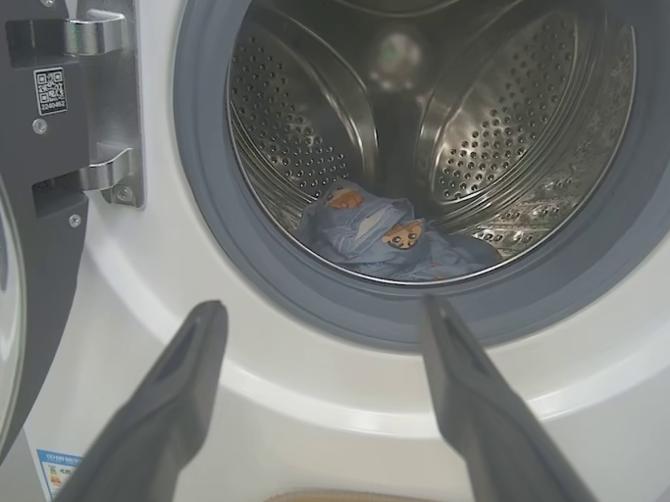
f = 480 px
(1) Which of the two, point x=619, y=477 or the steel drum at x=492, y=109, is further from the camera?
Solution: the steel drum at x=492, y=109
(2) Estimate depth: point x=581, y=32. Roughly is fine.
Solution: 56 cm
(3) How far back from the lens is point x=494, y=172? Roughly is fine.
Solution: 65 cm
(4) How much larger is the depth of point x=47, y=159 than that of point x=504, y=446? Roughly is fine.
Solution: 17 cm
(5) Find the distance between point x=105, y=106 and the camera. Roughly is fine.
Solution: 27 cm
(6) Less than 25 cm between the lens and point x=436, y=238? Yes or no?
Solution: no
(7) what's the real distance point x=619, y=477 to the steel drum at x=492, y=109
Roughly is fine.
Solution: 44 cm
